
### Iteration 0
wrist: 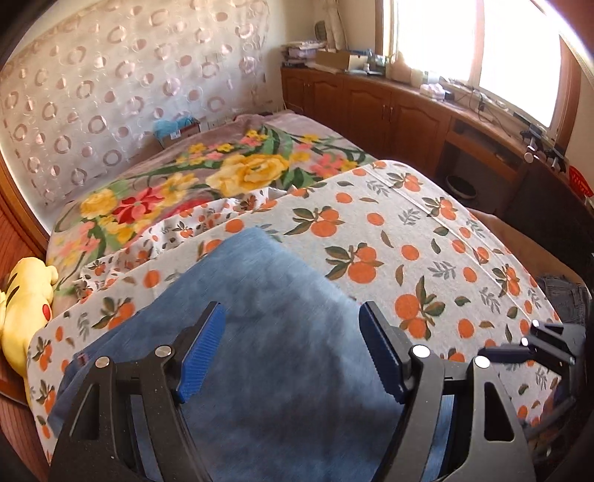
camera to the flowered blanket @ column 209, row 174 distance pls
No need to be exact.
78 centimeters

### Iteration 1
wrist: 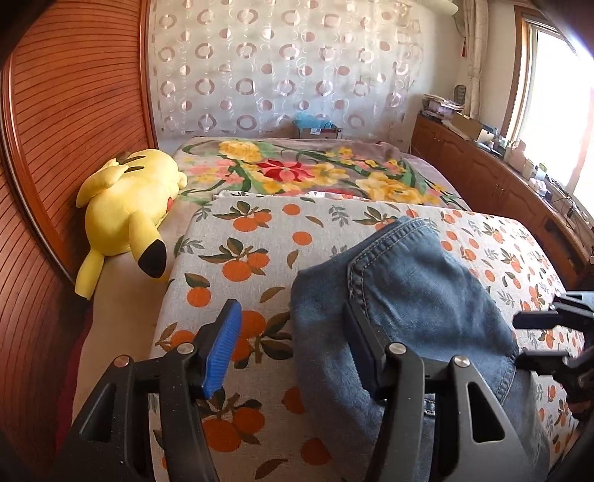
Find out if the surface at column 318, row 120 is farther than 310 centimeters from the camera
No
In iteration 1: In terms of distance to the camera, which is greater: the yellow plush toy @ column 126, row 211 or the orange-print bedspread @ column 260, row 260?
The yellow plush toy
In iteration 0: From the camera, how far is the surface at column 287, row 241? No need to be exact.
23 centimeters
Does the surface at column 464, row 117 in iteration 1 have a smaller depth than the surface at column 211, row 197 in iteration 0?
No
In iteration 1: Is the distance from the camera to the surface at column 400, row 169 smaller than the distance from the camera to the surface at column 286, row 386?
No
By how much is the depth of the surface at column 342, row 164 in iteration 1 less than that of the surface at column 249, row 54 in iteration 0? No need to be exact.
32 centimeters
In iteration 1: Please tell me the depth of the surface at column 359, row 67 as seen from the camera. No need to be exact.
131 centimeters
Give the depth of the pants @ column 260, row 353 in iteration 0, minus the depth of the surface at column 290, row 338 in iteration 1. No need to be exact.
-3 centimeters
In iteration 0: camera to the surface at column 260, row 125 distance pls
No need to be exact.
105 centimeters
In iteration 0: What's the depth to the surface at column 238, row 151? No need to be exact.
87 centimeters
